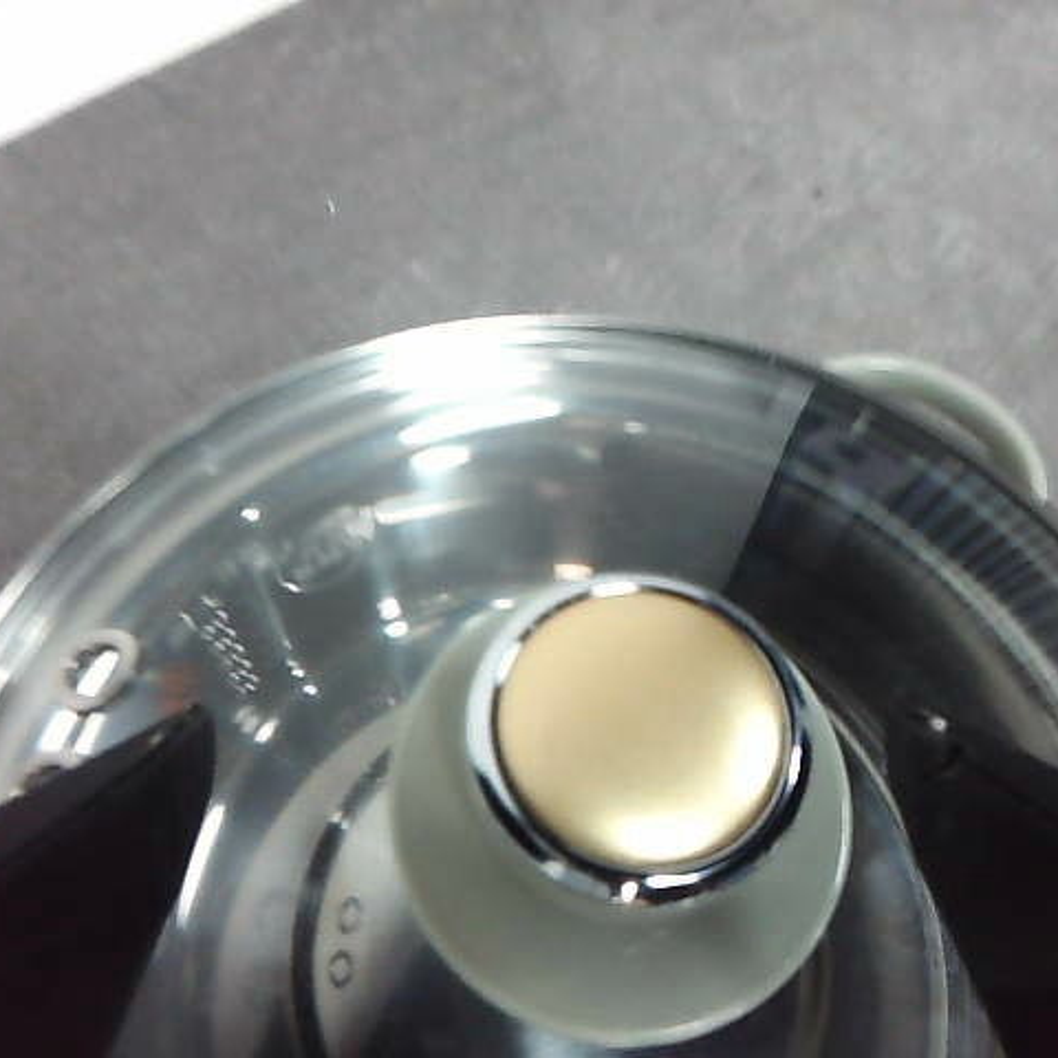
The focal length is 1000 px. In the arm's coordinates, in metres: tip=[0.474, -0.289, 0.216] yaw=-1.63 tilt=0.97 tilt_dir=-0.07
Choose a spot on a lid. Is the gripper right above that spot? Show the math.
Lid: at (278, 571)
Going straight down, the gripper lands at: (551, 738)
Error right in the picture ≈ -0.061 m
Error up in the picture ≈ 0.069 m
Picture right, in the arm's axes = (cos(yaw), sin(yaw)) = (cos(-1.63), sin(-1.63)) = (-0.059, -0.998)
Picture up, in the arm's axes = (-sin(yaw), cos(yaw)) = (0.998, -0.059)
Move = error right × picture right + error up × picture up = -0.061 × (-0.059, -0.998) + 0.069 × (0.998, -0.059) = (0.072, 0.057) m
Target = tip + move = (0.474, -0.289) + (0.072, 0.057) = (0.546, -0.232) m
Distance to move = √(0.072² + 0.057²) = 0.092 m
Lined up (within 0.02 m)? 0.092 ≥ 0.02, so no
